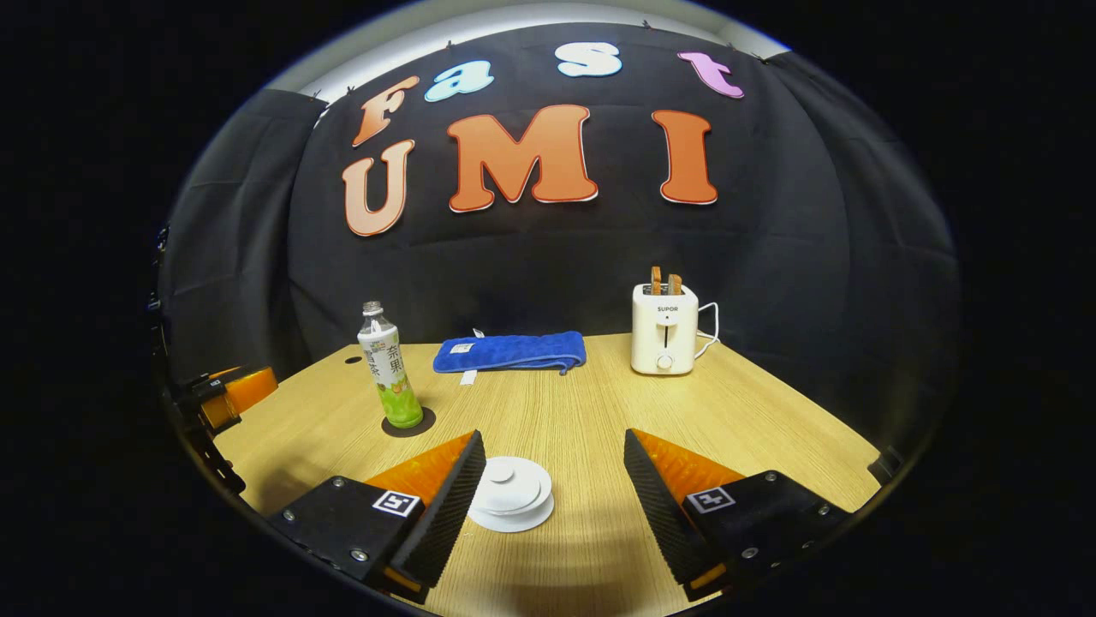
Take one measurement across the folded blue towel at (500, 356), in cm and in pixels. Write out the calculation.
Real size ≈ 36.3 cm
Endpoints: (433, 361), (586, 351)
Size in pixels = √((586 − 433)² + (361 − 351)²) = 153 px
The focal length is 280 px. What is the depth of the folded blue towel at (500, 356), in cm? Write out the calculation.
Depth = focal length × real size / size in pixels = 280 × 36.3 / 153 = 66.4 cm
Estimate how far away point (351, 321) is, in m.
0.751
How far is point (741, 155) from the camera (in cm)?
53.2
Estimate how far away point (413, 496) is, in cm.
6.7
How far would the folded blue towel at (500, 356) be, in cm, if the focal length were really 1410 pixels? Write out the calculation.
Depth = focal length × real size / size in pixels = 1410 × 36.3 / 153 = 334.5 cm
